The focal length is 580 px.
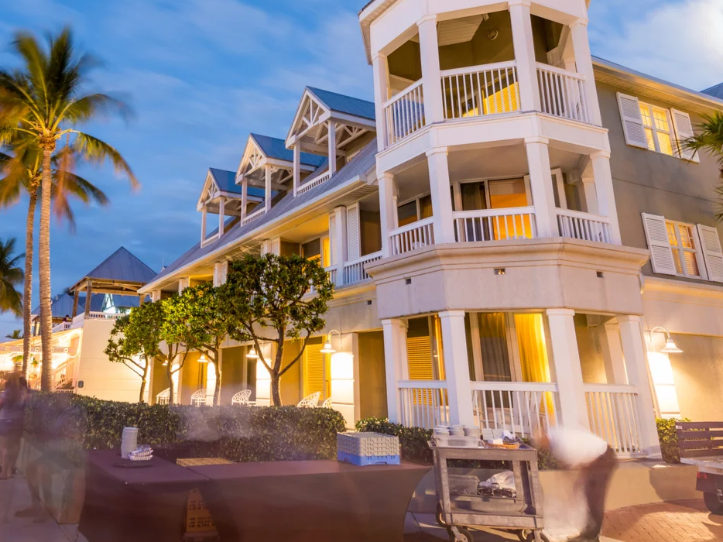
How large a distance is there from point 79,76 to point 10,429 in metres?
12.2

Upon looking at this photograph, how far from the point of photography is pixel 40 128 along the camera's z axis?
57.6 feet

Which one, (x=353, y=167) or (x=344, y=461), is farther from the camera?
(x=353, y=167)

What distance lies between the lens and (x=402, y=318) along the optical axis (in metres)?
13.4

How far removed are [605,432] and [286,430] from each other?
627 cm

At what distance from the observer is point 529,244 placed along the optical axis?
37.9 ft

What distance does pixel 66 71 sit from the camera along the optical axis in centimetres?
1767

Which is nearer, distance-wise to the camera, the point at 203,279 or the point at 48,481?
the point at 48,481

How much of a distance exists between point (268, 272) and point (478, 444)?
5950mm

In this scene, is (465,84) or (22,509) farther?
(465,84)

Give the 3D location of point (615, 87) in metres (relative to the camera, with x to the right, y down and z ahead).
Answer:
(6.84, -5.08, 16.28)

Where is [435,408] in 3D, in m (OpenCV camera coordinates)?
(1.39, 2.65, 12.22)

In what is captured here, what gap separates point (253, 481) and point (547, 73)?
11343 mm

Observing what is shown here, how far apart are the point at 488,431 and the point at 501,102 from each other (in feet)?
24.4

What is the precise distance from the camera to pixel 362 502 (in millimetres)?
6702

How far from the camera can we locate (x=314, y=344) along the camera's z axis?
1870cm

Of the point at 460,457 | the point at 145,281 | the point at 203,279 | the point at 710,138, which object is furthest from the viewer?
the point at 145,281

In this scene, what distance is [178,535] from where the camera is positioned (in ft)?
20.1

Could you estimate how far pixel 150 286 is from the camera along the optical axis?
27.0m

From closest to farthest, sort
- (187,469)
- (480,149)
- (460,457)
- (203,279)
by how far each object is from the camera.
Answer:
(187,469) < (460,457) < (480,149) < (203,279)

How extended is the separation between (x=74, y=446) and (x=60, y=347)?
26310 millimetres

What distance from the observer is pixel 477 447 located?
311 inches

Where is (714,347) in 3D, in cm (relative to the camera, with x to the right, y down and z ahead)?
(873, 177, 1616)
